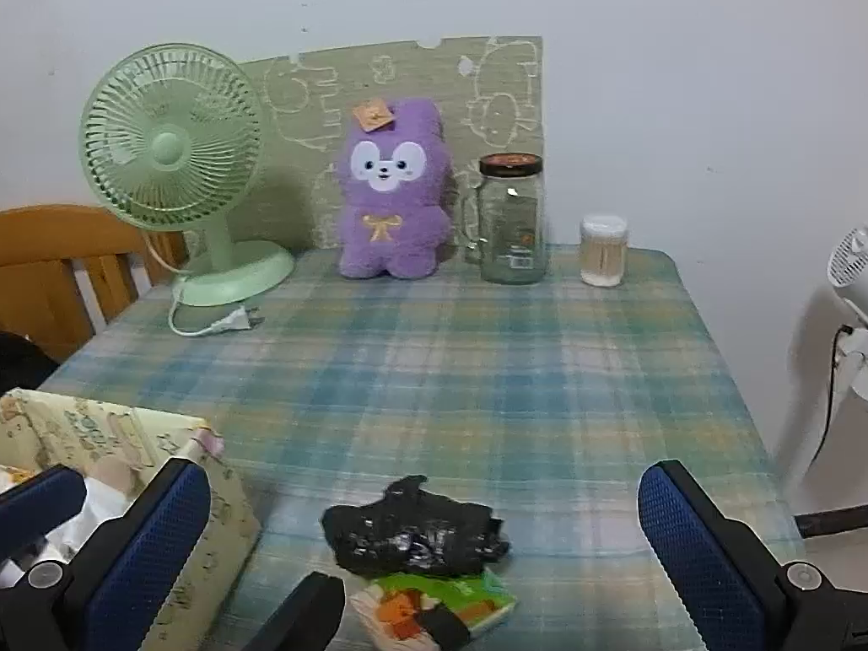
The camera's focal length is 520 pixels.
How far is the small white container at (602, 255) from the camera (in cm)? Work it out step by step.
Actual span ≈ 8.2 cm
Edges: (601, 287), (605, 214)
Apparent span = √((605 - 601)² + (287 - 214)²) = 73 px
Depth = focal length · actual span / apparent span = 520 · 8.2 / 73 = 58.4 cm
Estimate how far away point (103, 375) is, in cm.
48.3
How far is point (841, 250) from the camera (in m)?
0.500
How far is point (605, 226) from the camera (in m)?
0.543
